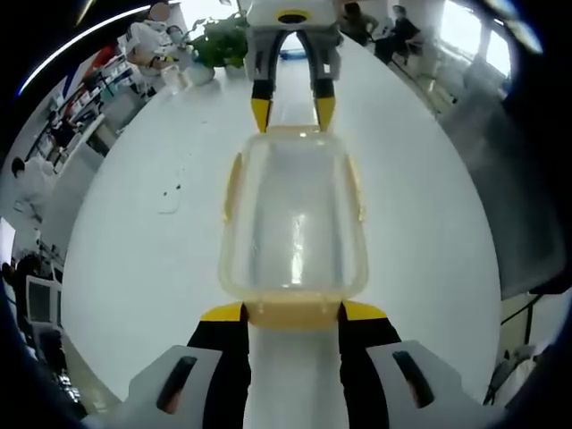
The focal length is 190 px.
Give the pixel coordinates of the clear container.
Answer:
(293, 228)

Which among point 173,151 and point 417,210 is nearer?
point 417,210

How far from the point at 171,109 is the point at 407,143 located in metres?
0.75

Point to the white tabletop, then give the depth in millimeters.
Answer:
(135, 267), 244 millimeters

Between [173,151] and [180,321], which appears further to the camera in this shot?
[173,151]

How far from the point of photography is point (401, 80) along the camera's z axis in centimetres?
44.8

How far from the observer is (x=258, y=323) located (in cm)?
10.8

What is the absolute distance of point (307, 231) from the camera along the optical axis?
0.671 feet

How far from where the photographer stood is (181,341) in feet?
0.61

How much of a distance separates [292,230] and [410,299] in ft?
0.57

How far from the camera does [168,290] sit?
223 millimetres

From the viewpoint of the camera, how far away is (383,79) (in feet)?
1.47

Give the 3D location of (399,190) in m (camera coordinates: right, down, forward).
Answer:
(0.166, -0.036, 0.257)

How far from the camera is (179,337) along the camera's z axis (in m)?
0.19

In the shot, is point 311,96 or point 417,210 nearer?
point 417,210

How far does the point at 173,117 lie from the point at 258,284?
597mm

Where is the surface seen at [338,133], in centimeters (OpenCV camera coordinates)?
(8.8, -15.2, 32.6)

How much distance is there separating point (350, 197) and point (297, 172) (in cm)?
7.4

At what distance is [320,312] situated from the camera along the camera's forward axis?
10.8 centimetres
